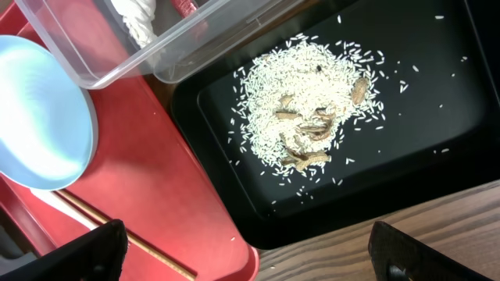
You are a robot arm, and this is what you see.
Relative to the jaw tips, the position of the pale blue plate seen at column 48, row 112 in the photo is higher.
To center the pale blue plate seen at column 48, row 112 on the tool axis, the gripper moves 24.3 cm to the left and 2.4 cm down.
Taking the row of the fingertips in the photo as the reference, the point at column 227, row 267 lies below it.
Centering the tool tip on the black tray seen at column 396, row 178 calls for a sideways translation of 14.6 cm to the right.
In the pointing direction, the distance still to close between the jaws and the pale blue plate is 21.7 cm.
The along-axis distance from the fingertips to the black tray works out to 13.9 cm.
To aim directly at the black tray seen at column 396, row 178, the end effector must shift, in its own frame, down.
